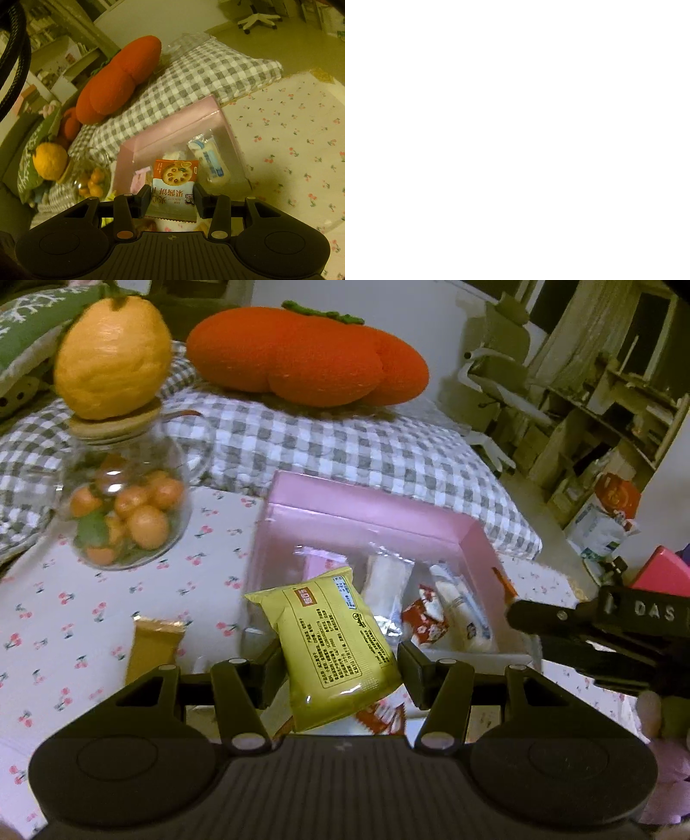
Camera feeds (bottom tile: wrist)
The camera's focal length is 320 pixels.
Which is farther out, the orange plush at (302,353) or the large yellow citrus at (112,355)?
The orange plush
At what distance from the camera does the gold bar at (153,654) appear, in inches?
7.6in
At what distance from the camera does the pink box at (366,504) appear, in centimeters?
35.7cm
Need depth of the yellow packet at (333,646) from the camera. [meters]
0.140m
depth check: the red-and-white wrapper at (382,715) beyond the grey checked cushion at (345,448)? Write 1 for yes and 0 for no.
0
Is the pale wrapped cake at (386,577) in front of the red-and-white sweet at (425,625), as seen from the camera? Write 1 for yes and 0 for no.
0
